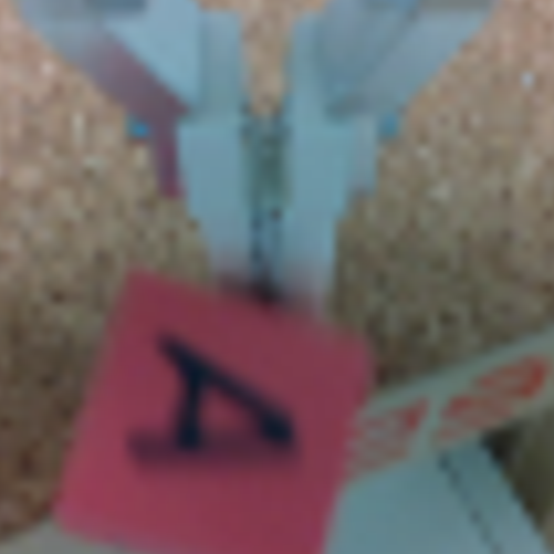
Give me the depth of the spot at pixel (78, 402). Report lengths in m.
Around 0.179 m.

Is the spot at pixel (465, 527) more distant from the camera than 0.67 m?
Nope.

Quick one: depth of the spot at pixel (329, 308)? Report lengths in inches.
Around 7.5 in.

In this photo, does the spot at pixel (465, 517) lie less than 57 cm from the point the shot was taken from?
Yep.

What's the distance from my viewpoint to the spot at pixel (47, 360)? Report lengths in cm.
Around 18.3 cm.

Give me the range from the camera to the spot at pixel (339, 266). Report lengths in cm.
Around 19.6 cm.

